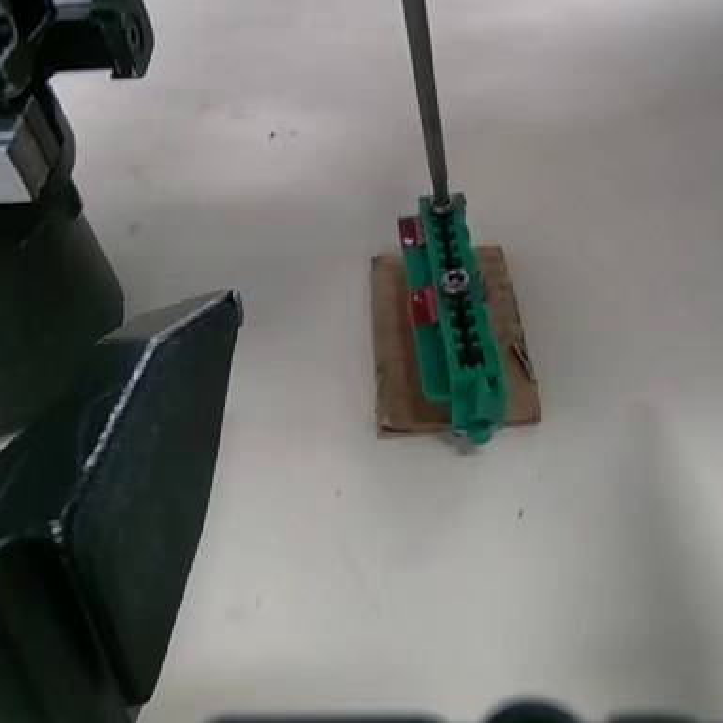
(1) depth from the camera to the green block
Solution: 13 centimeters
